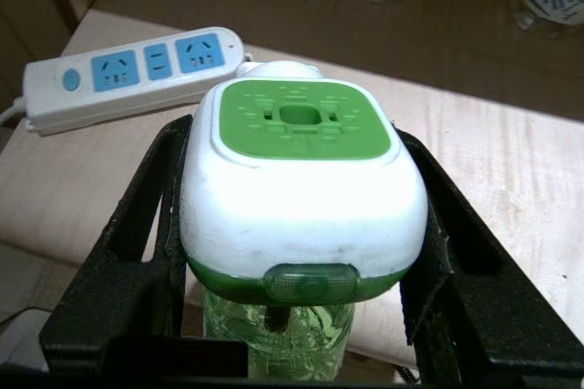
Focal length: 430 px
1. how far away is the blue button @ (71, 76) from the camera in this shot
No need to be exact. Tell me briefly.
Around 34 centimeters.
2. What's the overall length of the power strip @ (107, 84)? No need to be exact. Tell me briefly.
My estimate is 17 centimeters.
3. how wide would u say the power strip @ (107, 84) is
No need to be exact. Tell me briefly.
6 centimeters, roughly.
